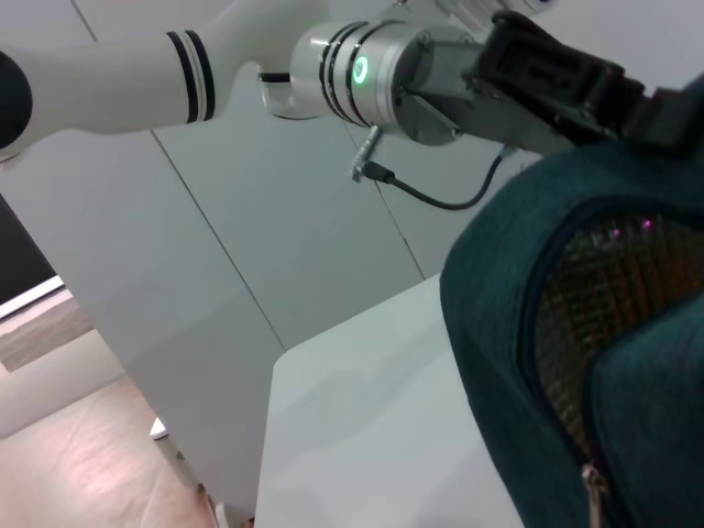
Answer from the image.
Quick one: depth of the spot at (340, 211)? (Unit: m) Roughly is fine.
approximately 1.29 m
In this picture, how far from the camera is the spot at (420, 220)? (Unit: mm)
approximately 1284 mm
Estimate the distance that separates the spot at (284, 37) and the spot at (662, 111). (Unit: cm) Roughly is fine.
approximately 28 cm
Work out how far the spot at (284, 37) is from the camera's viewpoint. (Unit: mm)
approximately 446 mm
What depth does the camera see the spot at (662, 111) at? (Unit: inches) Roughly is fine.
approximately 9 in
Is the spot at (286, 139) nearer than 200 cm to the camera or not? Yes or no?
yes
